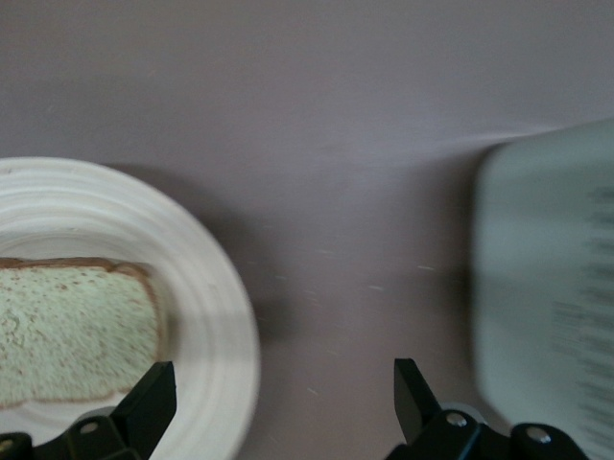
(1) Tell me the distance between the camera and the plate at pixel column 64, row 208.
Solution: roughly 272 millimetres
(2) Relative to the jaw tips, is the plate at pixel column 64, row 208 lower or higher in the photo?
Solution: higher
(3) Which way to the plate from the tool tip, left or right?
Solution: left
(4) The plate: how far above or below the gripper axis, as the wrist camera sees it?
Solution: 64 millimetres up
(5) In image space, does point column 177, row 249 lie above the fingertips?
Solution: yes
